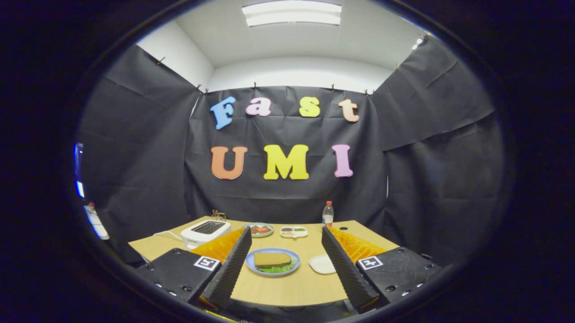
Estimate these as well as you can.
- Measure how far pixel (x=207, y=70) and pixel (x=304, y=190) are from each other. Give it in cm. Leave out the unit.
= 220.3
- Camera distance of pixel (x=255, y=132) (cm)? Leave out the unit.
= 117.3
- Looking at this photo, is pixel (x=207, y=70) or pixel (x=314, y=198) farther from where the picture was taken?
= pixel (x=207, y=70)
- What depth would a depth sensor at the camera report for pixel (x=315, y=163) (cm)? Leave out the unit.
= 115.7
- Camera distance of pixel (x=304, y=190) (cm)? Leave out the unit.
= 111.6
